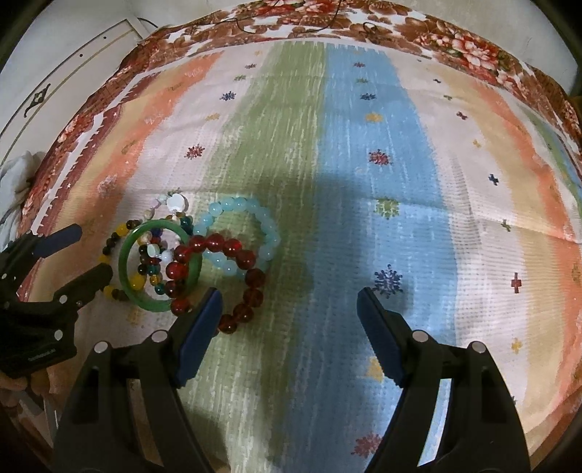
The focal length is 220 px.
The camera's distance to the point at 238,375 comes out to 12.6 cm.
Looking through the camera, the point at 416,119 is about 21.2 cm away.
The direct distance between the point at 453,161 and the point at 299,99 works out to 19.6 cm.
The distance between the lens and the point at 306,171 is 19.0 cm.
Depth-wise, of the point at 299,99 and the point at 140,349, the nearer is the point at 140,349.
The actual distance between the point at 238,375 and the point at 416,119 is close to 31.2 cm.
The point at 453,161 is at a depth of 18.1 cm.
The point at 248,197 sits 18.4 cm from the camera.
